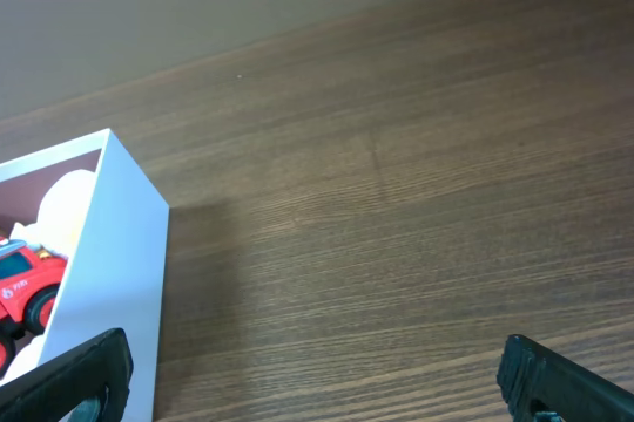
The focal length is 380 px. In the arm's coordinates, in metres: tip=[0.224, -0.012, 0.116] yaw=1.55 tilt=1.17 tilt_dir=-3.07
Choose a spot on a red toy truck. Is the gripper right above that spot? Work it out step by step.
Red toy truck: at (5, 277)
Where the gripper would land: below the picture
Gap right in the picture ≈ -0.211 m
Gap up in the picture ≈ 0.085 m
Picture right, in the arm's axes = (cos(yaw), sin(yaw)) = (cos(1.55), sin(1.55)) = (0.021, 1.000)
Picture up, in the arm's axes = (-sin(yaw), cos(yaw)) = (-1.000, 0.021)
Move = gap right × picture right + gap up × picture up = -0.211 × (0.021, 1.000) + 0.085 × (-1.000, 0.021) = (-0.089, -0.209) m
New position = tip + move = (0.224, -0.012) + (-0.089, -0.209) = (0.135, -0.221) m
Length of the move = √((-0.089)² + (-0.209)²) = 0.227 m
Lined up (within 0.02 m)? 0.227 ≥ 0.02, so no
